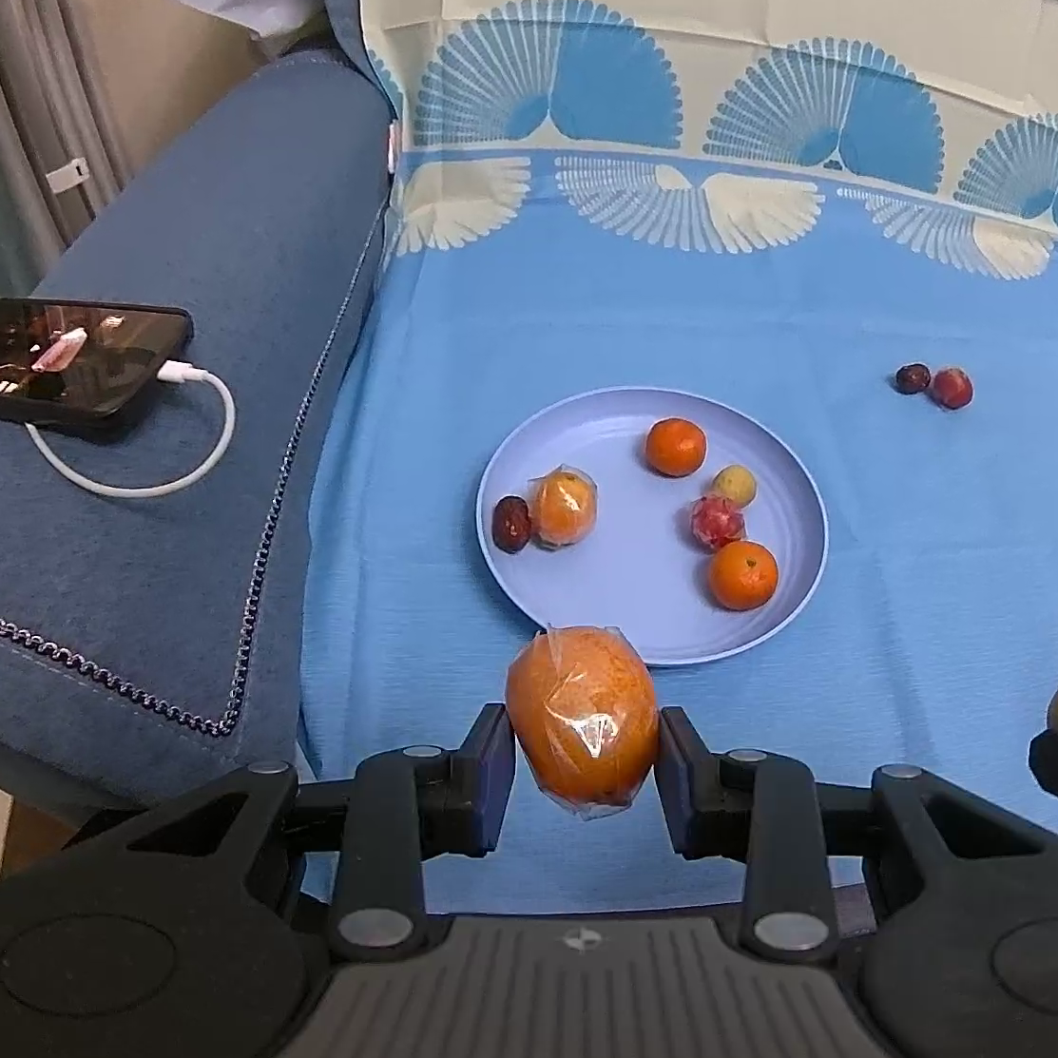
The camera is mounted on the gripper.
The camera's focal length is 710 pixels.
### Would a gripper moving from the phone to the orange at pixel 742,569 need to go rightward in the frame? Return JSON.
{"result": "yes"}

### Which way would a fan aimed from the red fruit at pixel 716,518 at the phone push the air, right or left as seen by the camera? Return JSON.
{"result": "left"}

### Would the red fruit at pixel 716,518 need a longer hook than the phone to pull it in to the camera? Return JSON.
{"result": "yes"}

### If both were identical tools, which would look larger to this wrist camera, the red fruit at pixel 716,518 or the phone? Return JSON.
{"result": "the phone"}

### If the image were displayed upside down on a monitor, which of the phone or the orange at pixel 742,569 would a viewer see further up the screen? Return JSON.
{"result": "the orange"}

### After spinning the image half a turn, is the red fruit at pixel 716,518 on the left-hand side? Return JSON.
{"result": "yes"}

